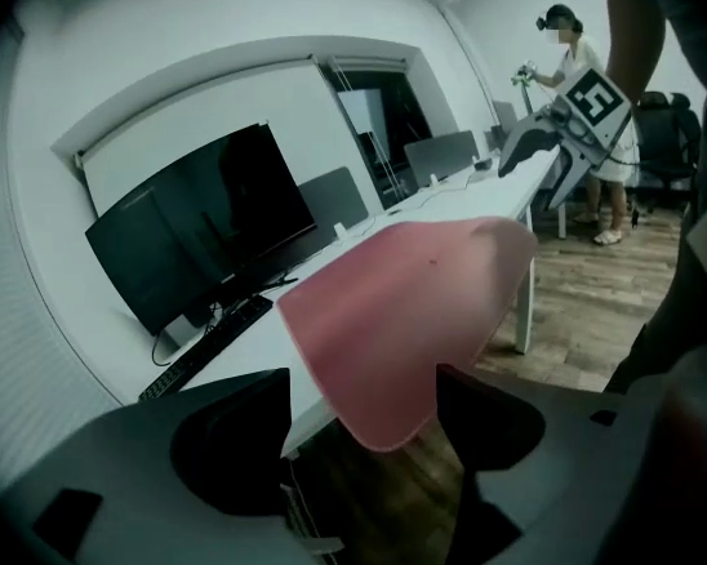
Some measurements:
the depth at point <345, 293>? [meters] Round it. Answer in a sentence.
It's 0.33 metres away.

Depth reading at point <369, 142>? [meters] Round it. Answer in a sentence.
It's roughly 1.11 metres from the lens.

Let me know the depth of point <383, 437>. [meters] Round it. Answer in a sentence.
I'd estimate 0.12 metres.

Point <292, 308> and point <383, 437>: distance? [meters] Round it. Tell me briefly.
roughly 0.30 metres

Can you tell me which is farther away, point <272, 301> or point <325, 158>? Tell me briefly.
Farther: point <325, 158>

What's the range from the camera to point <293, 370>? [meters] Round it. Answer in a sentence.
The depth is 0.24 metres.

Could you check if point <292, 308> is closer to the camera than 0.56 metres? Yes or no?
yes

